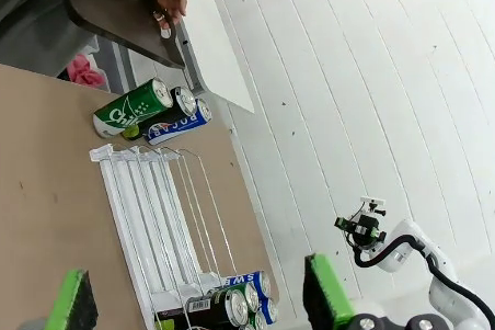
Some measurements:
### Would a finger opening of 0.09 m be wide enough for the can at <151, 98>? Reply YES or NO.
YES

### In the picture, does the path from the can at <151, 98> to the rack at <159, 189> go down or up?
down

### left or right: which way should the can at <151, 98> move to be centred horizontally in the shot?
right

